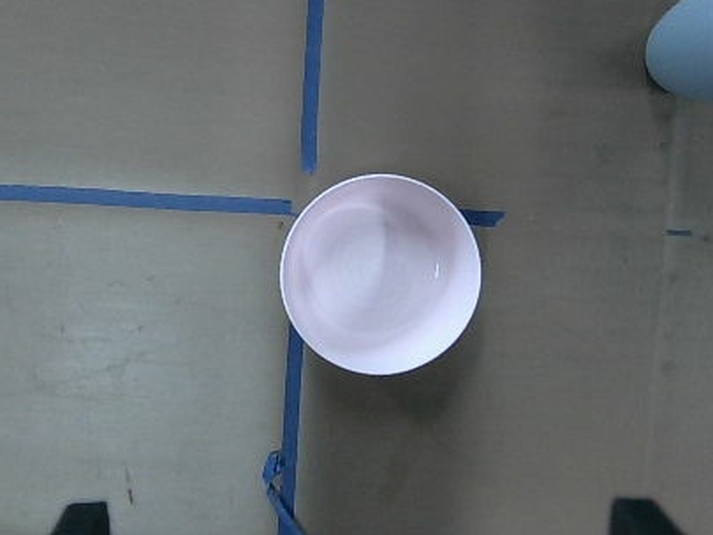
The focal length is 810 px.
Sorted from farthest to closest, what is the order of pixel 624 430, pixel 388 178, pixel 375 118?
1. pixel 624 430
2. pixel 375 118
3. pixel 388 178

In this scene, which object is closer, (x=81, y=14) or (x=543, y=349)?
(x=81, y=14)

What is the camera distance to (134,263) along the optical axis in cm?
51.3

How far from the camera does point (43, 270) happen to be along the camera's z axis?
1.667ft

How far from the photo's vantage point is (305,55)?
507 millimetres

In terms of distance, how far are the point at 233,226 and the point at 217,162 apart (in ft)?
0.137

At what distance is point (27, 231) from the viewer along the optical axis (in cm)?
50.4

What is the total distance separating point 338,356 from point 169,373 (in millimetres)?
115

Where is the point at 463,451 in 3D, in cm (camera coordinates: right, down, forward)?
(7.0, 12.0, 55.0)

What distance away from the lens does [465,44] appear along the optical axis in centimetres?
51.6

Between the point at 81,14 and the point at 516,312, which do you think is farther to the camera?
the point at 516,312

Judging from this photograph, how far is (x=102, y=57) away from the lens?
495 mm

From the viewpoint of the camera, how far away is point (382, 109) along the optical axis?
1.694ft

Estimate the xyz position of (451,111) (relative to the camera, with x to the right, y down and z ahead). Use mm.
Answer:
(61, -100, 521)

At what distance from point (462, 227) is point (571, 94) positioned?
0.123 meters

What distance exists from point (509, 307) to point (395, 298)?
7.6cm

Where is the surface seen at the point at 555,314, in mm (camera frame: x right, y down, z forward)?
(129, 30, 544)

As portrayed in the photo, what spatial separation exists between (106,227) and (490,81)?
0.262 m

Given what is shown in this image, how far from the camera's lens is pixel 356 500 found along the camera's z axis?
0.547m

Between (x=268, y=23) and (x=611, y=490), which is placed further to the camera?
(x=611, y=490)

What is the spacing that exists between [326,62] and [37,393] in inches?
11.08

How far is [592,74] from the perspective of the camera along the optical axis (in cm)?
52.6

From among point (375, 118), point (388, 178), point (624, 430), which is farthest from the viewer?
point (624, 430)
